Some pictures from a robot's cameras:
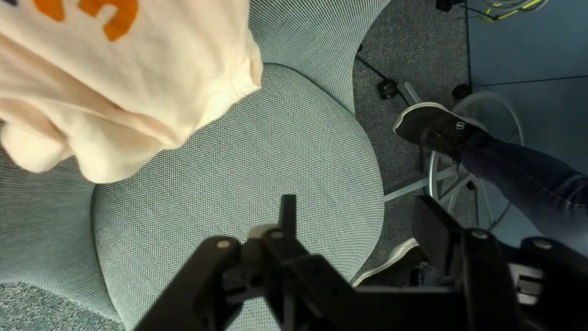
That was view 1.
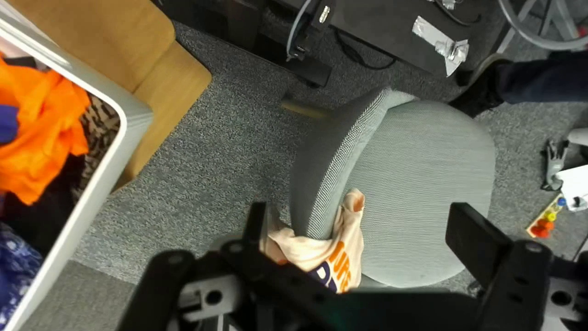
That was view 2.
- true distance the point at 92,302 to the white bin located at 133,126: 112.9 centimetres
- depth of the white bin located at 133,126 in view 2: 36.1 centimetres
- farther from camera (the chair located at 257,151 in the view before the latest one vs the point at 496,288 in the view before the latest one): the chair located at 257,151 in the view before the latest one
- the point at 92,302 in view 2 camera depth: 119.7 centimetres
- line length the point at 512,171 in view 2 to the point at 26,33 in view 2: 157.0 centimetres
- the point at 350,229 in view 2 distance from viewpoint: 48.0 centimetres
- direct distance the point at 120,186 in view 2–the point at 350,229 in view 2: 84.2 centimetres
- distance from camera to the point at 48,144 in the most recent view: 36.5 centimetres
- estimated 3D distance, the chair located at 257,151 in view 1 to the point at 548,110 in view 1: 112.5 centimetres
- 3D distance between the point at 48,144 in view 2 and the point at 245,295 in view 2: 36.2 centimetres
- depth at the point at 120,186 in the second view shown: 104.7 centimetres
